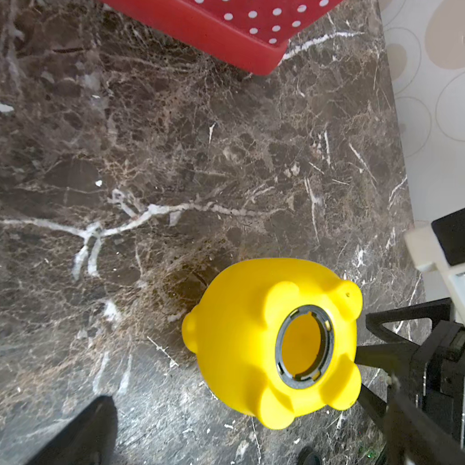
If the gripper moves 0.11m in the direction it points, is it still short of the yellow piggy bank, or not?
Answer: no
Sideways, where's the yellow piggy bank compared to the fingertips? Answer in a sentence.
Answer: The side-to-side move that centers the gripper on the yellow piggy bank is 0.010m to the right.
